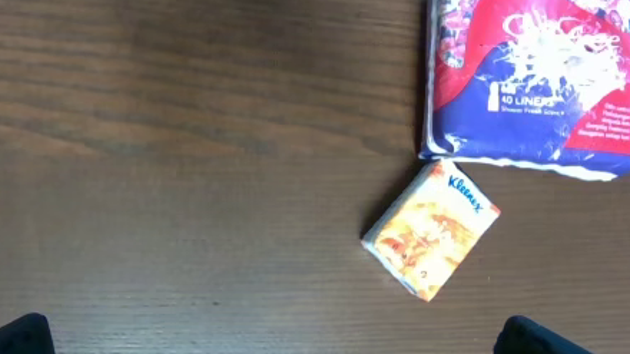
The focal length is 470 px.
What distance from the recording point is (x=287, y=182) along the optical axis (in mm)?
300

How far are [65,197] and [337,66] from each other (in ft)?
0.63

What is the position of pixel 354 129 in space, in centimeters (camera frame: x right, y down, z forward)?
(2.5, -3.1, 31.4)

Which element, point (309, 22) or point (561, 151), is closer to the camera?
point (561, 151)

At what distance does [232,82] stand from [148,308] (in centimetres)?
15.1

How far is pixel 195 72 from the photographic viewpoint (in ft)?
0.96

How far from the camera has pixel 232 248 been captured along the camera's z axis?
0.29 metres

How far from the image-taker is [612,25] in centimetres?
29.9

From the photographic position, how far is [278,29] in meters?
0.31

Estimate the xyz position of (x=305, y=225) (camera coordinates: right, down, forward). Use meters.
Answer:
(-0.007, 0.031, 0.301)

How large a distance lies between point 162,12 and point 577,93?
0.26m

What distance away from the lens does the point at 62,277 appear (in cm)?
26.2

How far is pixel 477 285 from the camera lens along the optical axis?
1.070 ft

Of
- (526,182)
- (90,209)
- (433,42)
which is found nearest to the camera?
(90,209)

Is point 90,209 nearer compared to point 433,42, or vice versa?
point 90,209

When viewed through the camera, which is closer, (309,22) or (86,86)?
(86,86)

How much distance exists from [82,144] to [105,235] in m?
0.06

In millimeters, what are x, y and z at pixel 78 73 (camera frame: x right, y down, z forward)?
(-146, -64, 274)

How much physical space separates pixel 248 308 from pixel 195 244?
52 millimetres

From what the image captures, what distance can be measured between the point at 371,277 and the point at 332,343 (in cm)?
4.9

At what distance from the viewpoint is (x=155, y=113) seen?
0.28 metres

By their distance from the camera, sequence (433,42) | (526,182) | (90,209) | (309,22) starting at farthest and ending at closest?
(526,182) → (309,22) → (433,42) → (90,209)

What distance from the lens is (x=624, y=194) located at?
36.1 centimetres
